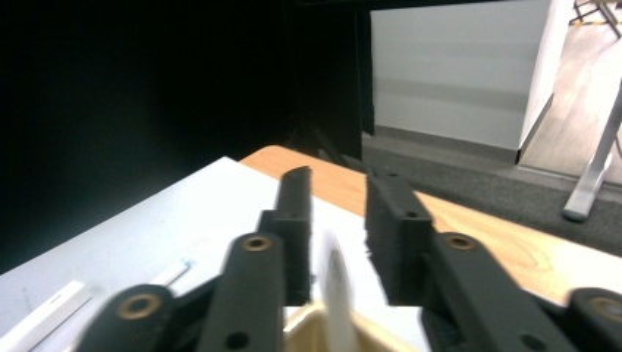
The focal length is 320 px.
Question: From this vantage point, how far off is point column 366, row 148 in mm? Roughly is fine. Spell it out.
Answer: One thousand seven hundred ninety-three millimetres

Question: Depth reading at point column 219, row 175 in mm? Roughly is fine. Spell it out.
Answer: Four hundred ninety millimetres

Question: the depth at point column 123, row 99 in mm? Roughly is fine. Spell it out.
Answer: Eight hundred forty-seven millimetres

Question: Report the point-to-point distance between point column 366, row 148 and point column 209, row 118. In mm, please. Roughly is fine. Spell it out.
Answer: Nine hundred sixty-two millimetres

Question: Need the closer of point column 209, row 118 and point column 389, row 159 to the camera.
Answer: Point column 209, row 118

